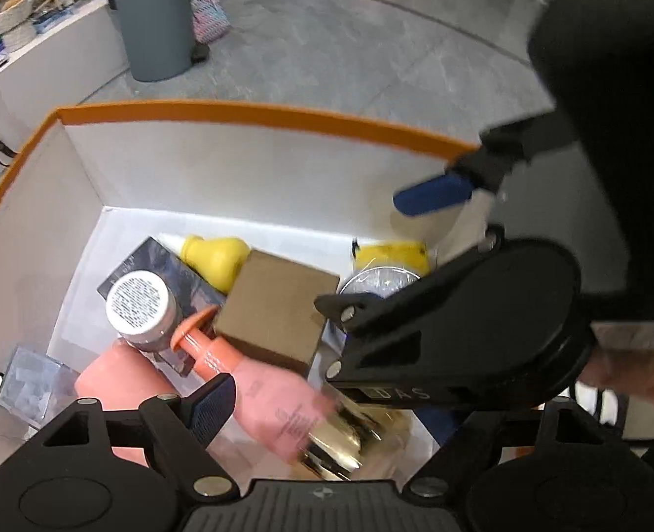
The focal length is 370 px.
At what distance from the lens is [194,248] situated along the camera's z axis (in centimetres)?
23.0

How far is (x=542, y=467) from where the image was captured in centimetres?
5.5

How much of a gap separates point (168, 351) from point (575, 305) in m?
0.192

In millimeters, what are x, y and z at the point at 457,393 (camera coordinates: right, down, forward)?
(33, 32, 85)

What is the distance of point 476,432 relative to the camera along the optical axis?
0.077 meters

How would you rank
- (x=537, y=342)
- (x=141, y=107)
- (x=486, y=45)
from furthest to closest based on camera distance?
(x=486, y=45), (x=141, y=107), (x=537, y=342)

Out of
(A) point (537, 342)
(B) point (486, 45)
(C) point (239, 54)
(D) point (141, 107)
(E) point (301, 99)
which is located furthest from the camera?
(B) point (486, 45)

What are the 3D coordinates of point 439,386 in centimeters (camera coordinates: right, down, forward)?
(2.9, 3.0, 8.7)

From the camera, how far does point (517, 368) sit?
70mm

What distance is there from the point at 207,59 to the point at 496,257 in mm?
1322

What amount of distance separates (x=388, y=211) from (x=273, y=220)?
0.087m

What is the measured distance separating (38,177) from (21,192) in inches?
0.71

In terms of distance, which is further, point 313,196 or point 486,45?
point 486,45

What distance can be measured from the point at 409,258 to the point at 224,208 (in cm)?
14.2

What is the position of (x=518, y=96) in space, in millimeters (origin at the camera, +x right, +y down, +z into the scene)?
(764, -691, 1225)

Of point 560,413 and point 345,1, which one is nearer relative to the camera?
point 560,413

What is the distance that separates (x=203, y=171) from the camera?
24.0 cm

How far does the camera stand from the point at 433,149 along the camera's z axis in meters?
0.204

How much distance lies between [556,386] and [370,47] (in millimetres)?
1468

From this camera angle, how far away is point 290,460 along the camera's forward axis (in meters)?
0.164

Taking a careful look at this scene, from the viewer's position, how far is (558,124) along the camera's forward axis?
0.386 ft

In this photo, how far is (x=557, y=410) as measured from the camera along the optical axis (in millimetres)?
77

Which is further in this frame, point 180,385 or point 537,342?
point 180,385
